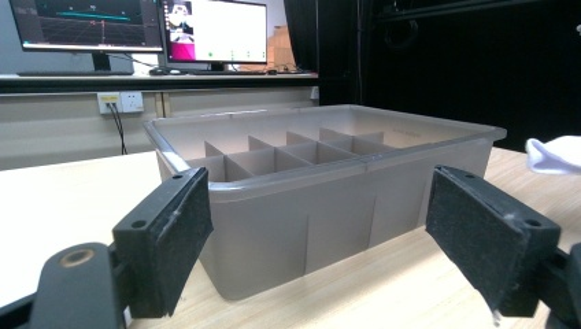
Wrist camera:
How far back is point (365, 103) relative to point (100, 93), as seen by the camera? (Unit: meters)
It's 0.29 meters deeper.

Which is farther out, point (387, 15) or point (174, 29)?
Point (174, 29) is deeper.

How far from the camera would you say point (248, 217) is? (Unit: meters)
Roughly 0.16 meters.

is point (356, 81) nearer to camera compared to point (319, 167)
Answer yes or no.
No.

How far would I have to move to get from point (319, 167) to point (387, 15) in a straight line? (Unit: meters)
About 1.37 meters, straight-line.

